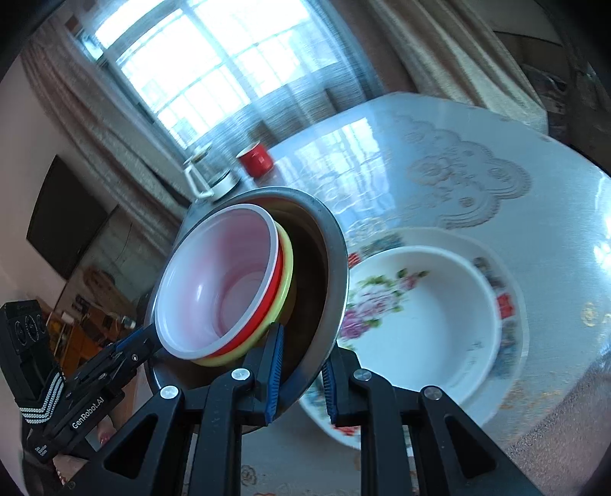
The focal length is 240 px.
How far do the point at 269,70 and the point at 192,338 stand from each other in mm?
1181

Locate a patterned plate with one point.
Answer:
[512,305]

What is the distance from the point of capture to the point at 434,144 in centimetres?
33.8

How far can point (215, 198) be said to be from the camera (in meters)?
0.655

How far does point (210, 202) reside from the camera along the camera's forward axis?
0.711 metres

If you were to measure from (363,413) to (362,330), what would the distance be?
5.15 inches

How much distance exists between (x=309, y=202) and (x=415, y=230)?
122mm

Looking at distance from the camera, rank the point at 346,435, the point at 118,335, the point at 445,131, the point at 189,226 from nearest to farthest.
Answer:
the point at 346,435
the point at 445,131
the point at 189,226
the point at 118,335

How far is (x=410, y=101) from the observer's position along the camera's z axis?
20.87 inches

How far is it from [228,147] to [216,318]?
104.8 cm

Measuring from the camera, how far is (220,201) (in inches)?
25.90

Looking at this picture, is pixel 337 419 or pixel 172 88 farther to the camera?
pixel 172 88

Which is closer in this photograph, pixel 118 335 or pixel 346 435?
pixel 346 435

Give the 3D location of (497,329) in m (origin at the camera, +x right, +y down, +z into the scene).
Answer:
(0.136, 0.044, 0.115)

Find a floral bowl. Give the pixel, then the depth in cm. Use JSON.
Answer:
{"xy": [420, 324], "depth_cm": 17.0}

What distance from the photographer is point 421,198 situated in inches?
10.91

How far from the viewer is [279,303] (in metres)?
0.115

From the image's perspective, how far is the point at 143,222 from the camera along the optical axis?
1.060 meters

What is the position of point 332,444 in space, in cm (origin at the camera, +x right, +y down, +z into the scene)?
(2.6, 14.8, 15.2)
